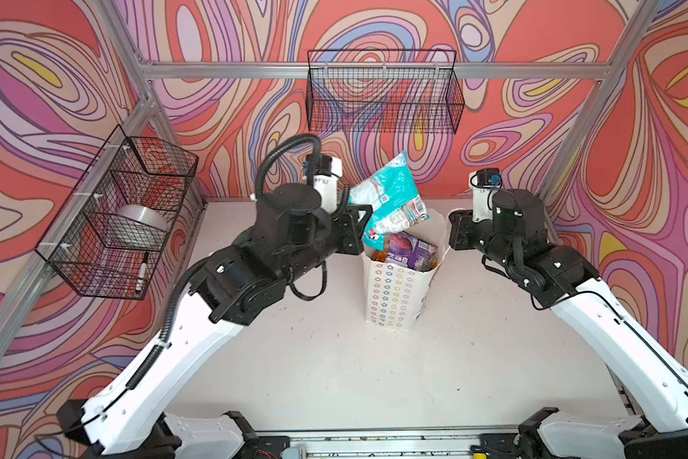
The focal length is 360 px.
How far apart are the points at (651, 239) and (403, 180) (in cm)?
63.3
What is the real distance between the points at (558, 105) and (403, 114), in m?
0.44
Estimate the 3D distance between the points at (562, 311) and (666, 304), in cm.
48.9
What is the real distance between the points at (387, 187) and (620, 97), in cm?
76.1
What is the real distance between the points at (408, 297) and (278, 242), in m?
0.48
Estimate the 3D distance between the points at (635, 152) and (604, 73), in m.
0.23
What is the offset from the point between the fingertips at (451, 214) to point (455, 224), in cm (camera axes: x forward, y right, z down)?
-9.9, -1.9, 2.4
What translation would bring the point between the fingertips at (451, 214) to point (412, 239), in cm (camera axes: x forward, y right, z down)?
11.9, -6.1, 5.3
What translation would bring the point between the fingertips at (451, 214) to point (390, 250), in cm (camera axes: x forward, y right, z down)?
8.7, -11.7, 7.8
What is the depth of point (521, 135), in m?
1.11
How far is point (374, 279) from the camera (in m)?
0.79
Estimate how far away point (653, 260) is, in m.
0.81
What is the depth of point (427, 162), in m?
1.19
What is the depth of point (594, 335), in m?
0.46
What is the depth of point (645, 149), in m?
0.83
